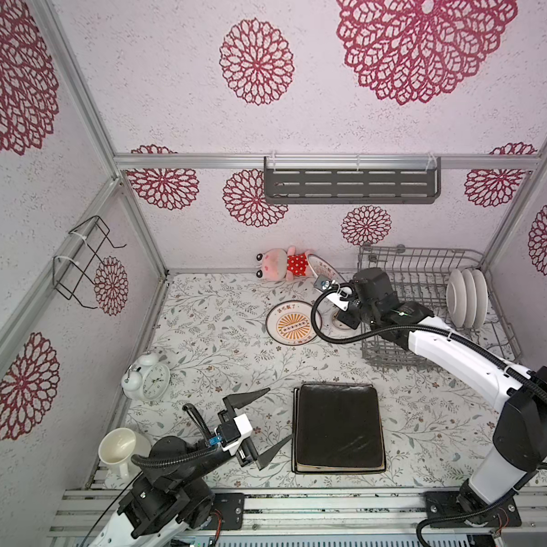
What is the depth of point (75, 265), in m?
0.77
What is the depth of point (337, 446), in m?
0.80
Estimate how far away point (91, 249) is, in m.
0.82
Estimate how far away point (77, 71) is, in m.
0.78
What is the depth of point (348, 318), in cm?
75.9
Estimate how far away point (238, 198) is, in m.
1.06
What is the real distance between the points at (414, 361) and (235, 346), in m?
0.54
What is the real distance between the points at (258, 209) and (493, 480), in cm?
92.7
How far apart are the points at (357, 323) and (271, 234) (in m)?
0.53
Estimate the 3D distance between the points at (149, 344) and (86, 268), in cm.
33.7
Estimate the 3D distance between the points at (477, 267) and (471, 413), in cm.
53.2
